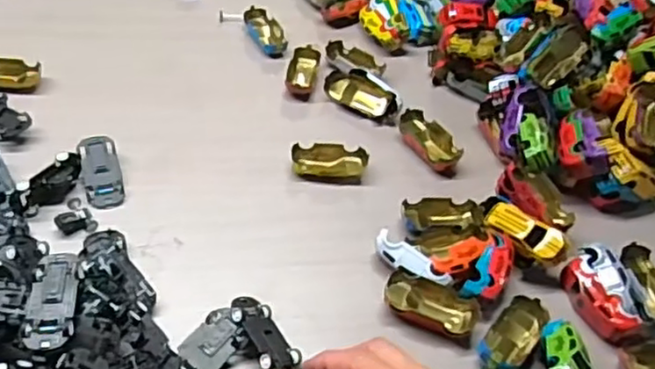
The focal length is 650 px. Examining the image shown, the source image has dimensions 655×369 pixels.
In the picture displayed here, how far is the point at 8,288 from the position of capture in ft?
1.334

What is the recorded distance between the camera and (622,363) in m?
0.473

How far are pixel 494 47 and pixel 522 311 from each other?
0.288m

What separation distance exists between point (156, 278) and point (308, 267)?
0.114 m

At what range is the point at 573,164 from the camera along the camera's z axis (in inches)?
22.01

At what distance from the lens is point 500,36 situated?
2.213 feet

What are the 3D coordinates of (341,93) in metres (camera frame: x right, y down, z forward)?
(0.012, -0.088, 0.633)

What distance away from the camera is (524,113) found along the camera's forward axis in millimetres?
592

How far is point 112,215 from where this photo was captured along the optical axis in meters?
0.491

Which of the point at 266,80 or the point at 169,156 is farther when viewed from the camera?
the point at 266,80

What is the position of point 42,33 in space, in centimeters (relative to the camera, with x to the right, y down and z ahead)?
(-29.4, -15.5, 64.0)

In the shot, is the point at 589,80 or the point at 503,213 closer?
the point at 503,213

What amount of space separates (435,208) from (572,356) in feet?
0.522

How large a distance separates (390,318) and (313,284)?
0.060 meters

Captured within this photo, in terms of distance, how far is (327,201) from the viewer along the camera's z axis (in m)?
0.546

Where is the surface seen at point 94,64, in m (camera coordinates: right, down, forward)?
(-0.230, -0.118, 0.618)

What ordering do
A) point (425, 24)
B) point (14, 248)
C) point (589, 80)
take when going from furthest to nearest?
point (425, 24) > point (589, 80) > point (14, 248)

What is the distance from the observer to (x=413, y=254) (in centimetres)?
48.5

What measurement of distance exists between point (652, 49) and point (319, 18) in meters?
0.324

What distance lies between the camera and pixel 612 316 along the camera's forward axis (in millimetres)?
481

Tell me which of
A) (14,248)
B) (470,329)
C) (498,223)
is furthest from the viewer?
(498,223)

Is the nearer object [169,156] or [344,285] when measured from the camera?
[344,285]

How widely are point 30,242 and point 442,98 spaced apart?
41.0 centimetres
